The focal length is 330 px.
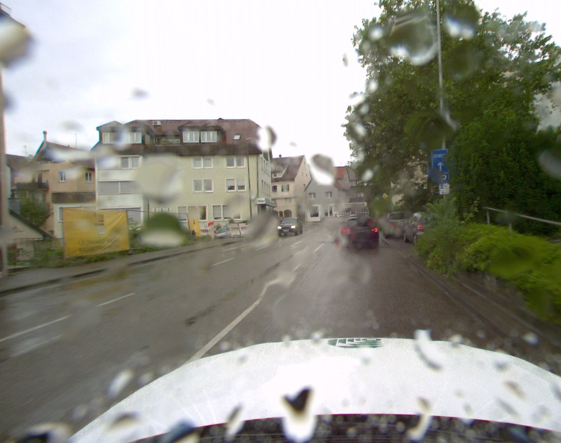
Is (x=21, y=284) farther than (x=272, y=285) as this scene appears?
Yes

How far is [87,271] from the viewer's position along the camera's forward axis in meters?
12.1

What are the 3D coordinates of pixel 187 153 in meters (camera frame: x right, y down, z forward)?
(-10.18, -7.74, 40.83)

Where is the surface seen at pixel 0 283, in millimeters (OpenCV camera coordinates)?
(-7368, 1639, 10865)

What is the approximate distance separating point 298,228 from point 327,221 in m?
38.1

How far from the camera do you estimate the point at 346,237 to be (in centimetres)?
1424

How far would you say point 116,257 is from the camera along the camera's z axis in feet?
51.5

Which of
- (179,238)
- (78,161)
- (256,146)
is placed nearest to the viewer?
(179,238)

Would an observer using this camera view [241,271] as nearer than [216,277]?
No

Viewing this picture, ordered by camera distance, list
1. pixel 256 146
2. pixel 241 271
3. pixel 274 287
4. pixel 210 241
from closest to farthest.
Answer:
1. pixel 274 287
2. pixel 241 271
3. pixel 210 241
4. pixel 256 146

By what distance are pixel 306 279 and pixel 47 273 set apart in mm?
8887

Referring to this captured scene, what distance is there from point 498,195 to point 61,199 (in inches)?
1800

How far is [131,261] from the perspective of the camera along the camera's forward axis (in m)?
14.3

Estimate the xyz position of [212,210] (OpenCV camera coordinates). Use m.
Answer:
(-7.39, -1.31, 40.89)

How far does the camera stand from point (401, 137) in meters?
14.1

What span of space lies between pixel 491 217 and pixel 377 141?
10084 millimetres

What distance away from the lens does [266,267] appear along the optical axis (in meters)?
10.6

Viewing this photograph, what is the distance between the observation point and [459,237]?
20.7 feet

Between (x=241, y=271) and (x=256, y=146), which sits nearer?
(x=241, y=271)

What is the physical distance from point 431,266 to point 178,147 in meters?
37.3

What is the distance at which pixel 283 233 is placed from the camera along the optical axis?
31195 millimetres

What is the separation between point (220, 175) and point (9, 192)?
2943 centimetres

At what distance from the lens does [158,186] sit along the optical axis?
136 feet
